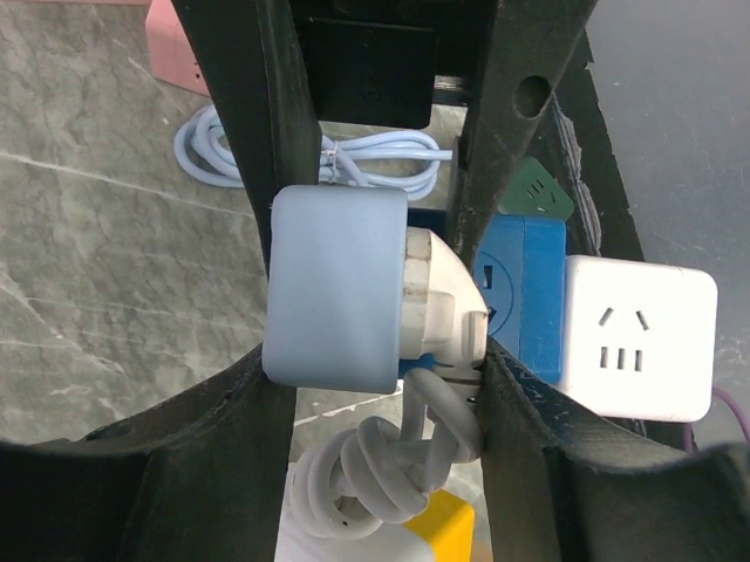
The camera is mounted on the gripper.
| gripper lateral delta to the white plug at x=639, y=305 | 8.7 cm to the right. |
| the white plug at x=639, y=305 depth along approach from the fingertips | 2.8 cm. |
